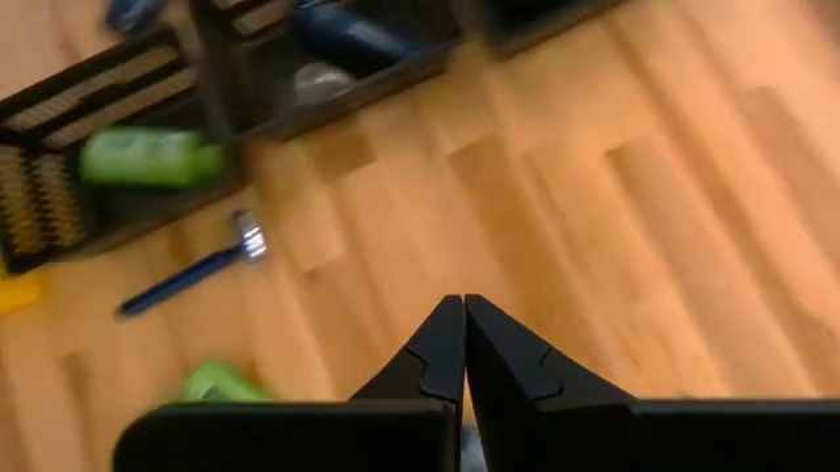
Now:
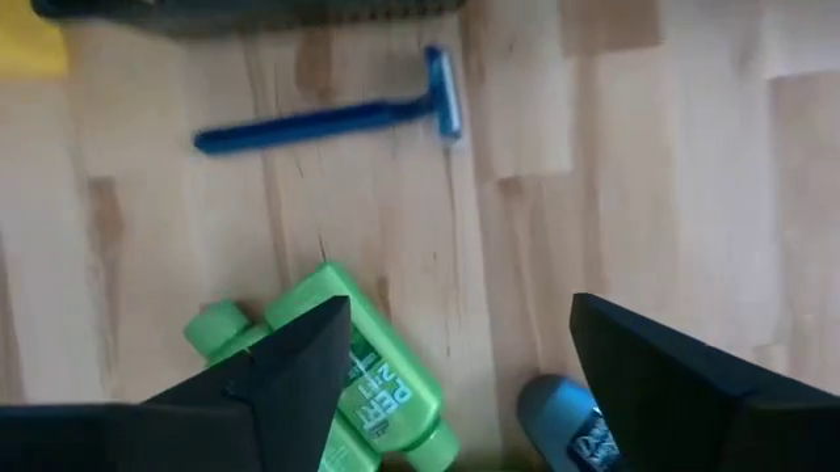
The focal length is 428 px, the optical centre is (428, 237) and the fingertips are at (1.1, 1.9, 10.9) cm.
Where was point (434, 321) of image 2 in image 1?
[292, 378]
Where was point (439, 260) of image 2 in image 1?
[283, 336]
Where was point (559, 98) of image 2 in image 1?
[326, 211]
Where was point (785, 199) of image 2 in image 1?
[486, 224]
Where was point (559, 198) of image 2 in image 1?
[343, 272]
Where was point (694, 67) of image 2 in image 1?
[401, 165]
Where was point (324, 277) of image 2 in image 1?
[203, 374]
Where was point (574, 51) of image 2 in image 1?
[327, 181]
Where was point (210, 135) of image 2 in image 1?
[127, 304]
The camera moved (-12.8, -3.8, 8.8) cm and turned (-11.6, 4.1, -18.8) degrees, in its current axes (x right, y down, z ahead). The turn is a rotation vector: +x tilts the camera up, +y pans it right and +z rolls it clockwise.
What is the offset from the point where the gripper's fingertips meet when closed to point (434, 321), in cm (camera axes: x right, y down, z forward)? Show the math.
Match in image 1: (292, 378)
Lens distortion: small
With the camera's turn undone = (292, 378) rotated by (11.6, -4.1, 18.8) degrees = (239, 236)
Disparity in x = 239 - 434 = -195 px
Pixels from centre = 239 - 428 = -189 px
Depth = (focal length * move right - pixels from centre * move ahead) / disparity = (428 * (-12.8) - (-189) * 8.8) / (-195) = (-5478.4 - (-1663.2)) / (-195) = -3815.2 / (-195) = 19.6 cm
Right of the camera = (x - centre x) * depth / focal length = (434 - 428) * 19.6 / 428 = 0.3 cm
Down from the camera = (y - centre y) * depth / focal length = (321 - 237) * 19.6 / 428 = 3.8 cm
From the fingertips = (right, down, depth) - fingertips = (0.3, 3.8, 19.6) - (1.1, 1.9, 10.9) = (-0.8, 1.9, 8.7) cm
Between the fingers? no
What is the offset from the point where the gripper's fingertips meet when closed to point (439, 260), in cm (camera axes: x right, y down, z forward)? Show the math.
Match in image 1: (283, 336)
Lens distortion: small
With the camera's turn undone = (283, 336) rotated by (11.6, -4.1, 18.8) degrees = (240, 193)
Disparity in x = 240 - 439 = -199 px
Pixels from centre = 240 - 428 = -188 px
Depth = (focal length * move right - pixels from centre * move ahead) / disparity = (428 * (-12.8) - (-188) * 8.8) / (-199) = (-5478.4 - (-1654.4)) / (-199) = -3824 / (-199) = 19.2 cm
Right of the camera = (x - centre x) * depth / focal length = (439 - 428) * 19.2 / 428 = 0.5 cm
Down from the camera = (y - centre y) * depth / focal length = (260 - 237) * 19.2 / 428 = 1.0 cm
From the fingertips = (right, down, depth) - fingertips = (0.5, 1.0, 19.2) - (1.1, 1.9, 10.9) = (-0.6, -0.9, 8.3) cm
Between the fingers? no
